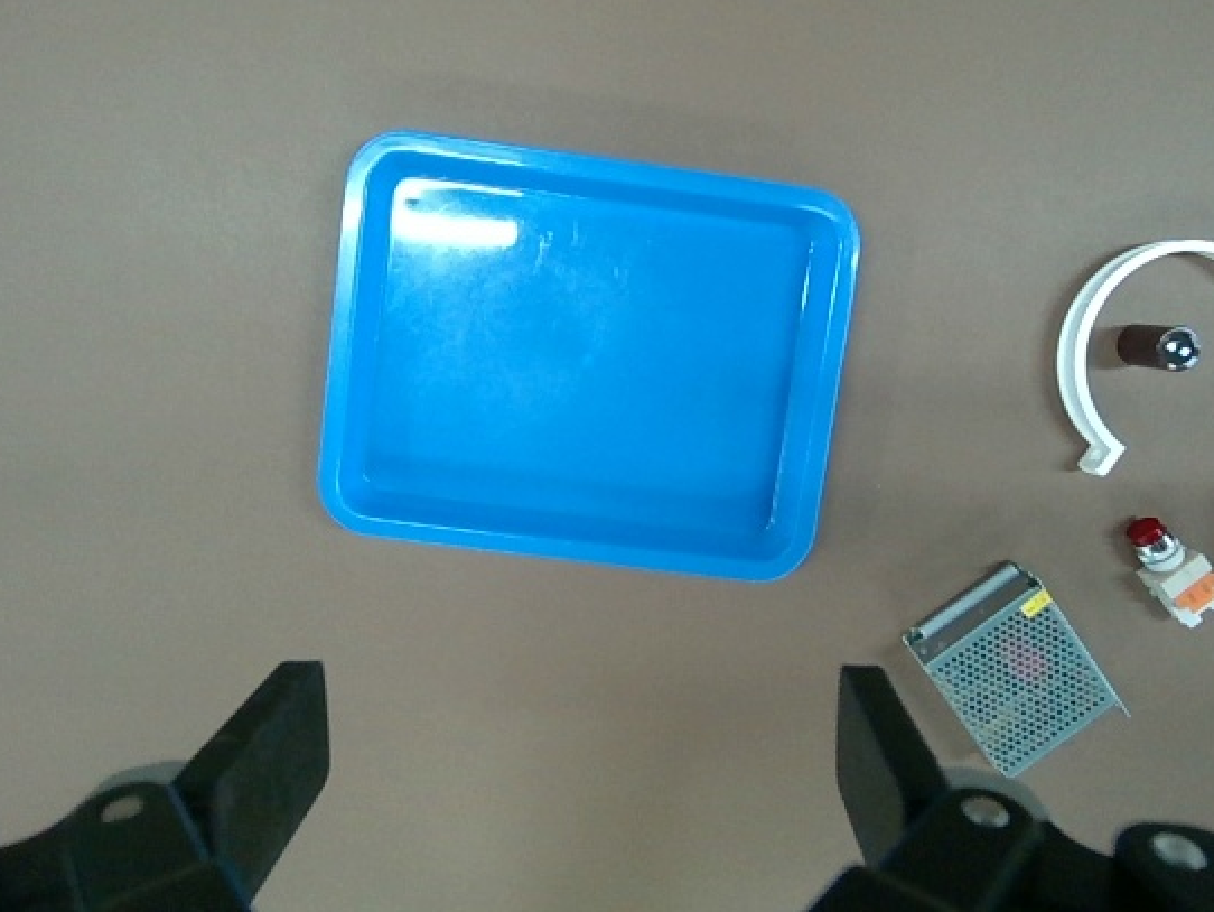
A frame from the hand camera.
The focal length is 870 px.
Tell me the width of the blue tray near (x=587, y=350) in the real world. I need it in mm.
approx. 334 millimeters
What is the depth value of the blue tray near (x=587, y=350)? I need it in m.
approx. 0.595 meters
